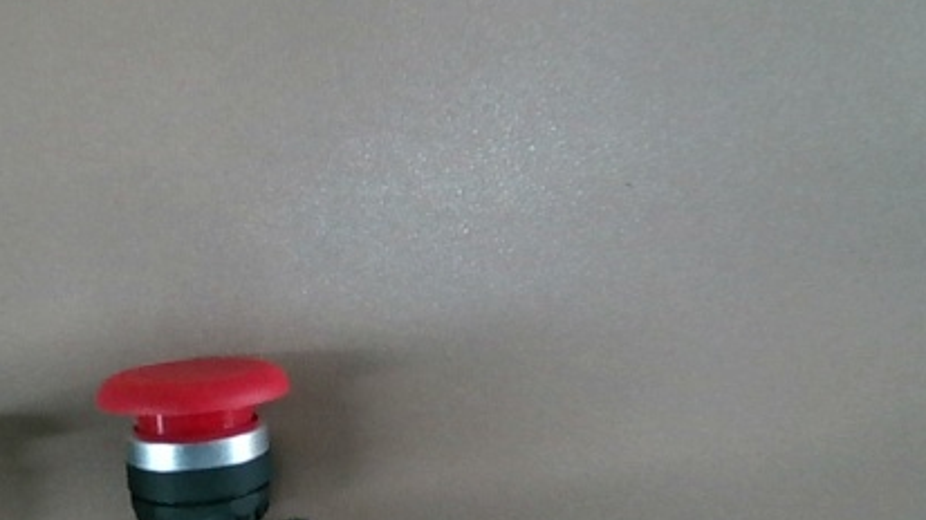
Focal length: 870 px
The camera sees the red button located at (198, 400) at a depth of 7 inches.
